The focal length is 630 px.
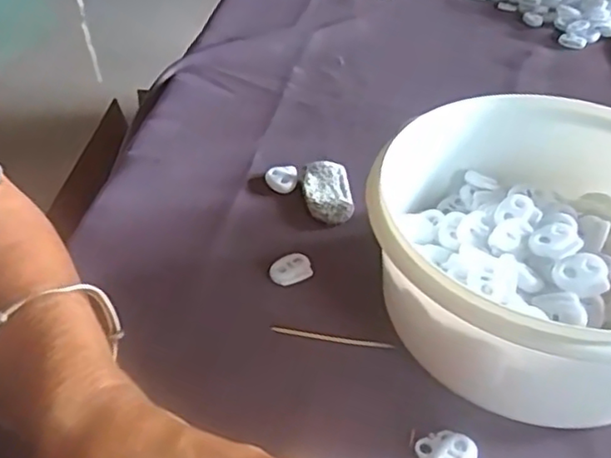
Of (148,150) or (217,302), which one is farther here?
(148,150)

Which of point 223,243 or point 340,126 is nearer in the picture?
point 223,243

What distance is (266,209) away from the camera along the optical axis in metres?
0.38

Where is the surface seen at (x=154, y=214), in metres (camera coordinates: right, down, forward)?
(-0.089, -0.009, 0.375)

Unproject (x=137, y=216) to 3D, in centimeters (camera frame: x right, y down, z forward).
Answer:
(-9.9, -0.8, 37.5)

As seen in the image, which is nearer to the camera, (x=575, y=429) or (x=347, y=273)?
(x=575, y=429)

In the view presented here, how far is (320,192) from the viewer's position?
0.38m

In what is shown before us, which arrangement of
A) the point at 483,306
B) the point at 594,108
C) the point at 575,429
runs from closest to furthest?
the point at 483,306 < the point at 575,429 < the point at 594,108

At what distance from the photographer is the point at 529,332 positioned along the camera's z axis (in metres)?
0.22

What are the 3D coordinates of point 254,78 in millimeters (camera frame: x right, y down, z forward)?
(-41, -120, 494)

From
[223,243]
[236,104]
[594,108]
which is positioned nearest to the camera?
[594,108]

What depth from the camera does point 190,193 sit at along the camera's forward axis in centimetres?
38.8

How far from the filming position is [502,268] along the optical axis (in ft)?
0.87

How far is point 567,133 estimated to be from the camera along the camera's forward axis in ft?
1.07

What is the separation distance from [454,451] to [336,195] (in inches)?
6.68

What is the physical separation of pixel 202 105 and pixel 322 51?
12.3cm

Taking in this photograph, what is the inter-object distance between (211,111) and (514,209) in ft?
0.81

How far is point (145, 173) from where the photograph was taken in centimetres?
40.0

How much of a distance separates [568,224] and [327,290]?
122 mm

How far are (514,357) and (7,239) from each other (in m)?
0.22

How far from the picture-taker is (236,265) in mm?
346

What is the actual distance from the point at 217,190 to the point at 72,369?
0.19 metres

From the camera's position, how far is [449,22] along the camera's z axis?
1.875 feet
